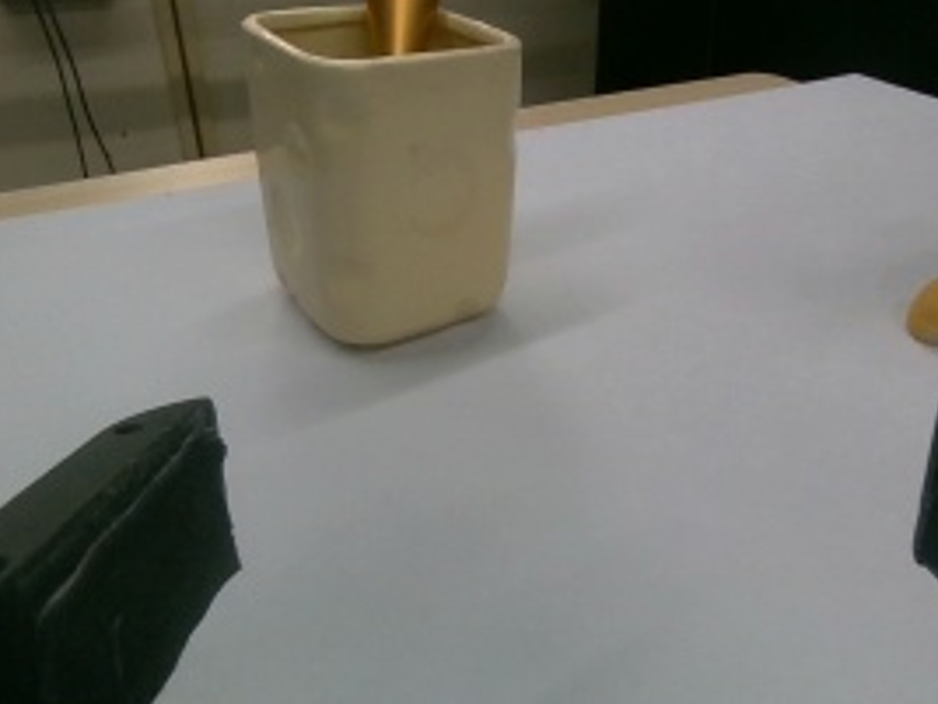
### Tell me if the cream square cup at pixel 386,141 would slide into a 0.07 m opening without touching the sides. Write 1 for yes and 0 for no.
0

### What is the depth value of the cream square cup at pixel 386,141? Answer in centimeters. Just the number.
24.5

